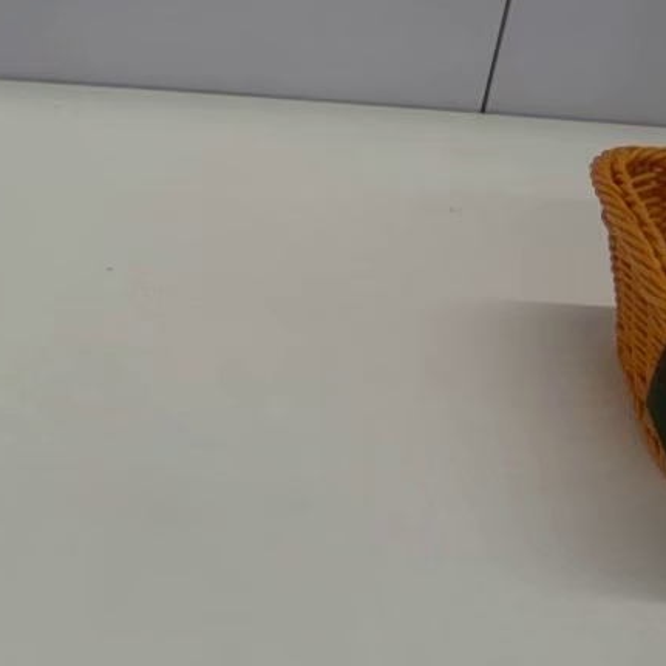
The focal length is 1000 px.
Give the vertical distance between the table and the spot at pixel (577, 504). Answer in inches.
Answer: ~0.0 in
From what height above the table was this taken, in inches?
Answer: ~10.8 in
